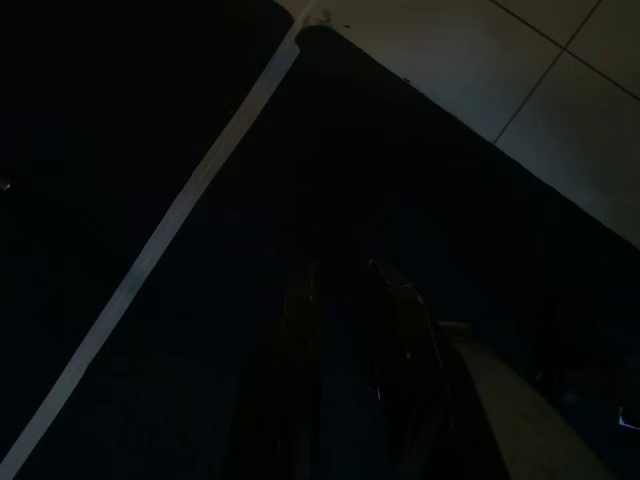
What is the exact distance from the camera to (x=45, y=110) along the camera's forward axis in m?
0.668

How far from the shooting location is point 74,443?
0.678 metres

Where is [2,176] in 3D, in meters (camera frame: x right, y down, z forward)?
(-0.538, -0.112, 0.668)

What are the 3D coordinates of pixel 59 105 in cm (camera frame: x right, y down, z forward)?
(-44.0, -23.2, 66.6)

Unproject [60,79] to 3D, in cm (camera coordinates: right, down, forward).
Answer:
(-43.8, -27.5, 66.4)

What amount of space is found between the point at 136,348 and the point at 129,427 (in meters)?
0.137

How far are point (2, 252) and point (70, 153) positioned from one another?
8.22 inches

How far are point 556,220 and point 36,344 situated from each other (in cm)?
88.6

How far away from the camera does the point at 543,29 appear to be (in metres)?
0.614

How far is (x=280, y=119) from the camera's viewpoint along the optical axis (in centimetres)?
64.4

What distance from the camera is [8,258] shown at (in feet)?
2.226

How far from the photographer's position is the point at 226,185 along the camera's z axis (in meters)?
0.655

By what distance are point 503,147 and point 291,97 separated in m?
0.345

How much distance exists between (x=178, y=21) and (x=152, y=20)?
4.4cm

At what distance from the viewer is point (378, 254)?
0.643 metres

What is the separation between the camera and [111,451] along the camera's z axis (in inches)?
26.64

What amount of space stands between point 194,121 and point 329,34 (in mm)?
259

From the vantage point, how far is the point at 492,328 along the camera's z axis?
2.085ft
